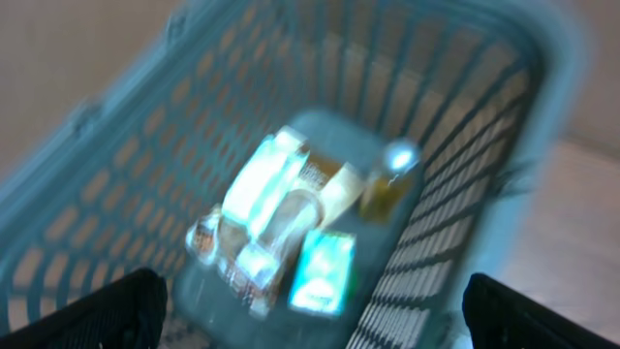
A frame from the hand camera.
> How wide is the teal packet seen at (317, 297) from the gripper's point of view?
Around 5.1 centimeters across.
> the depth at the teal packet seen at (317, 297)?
30.1 centimeters from the camera.
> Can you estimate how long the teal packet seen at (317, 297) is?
It measures roughly 8.1 centimeters.
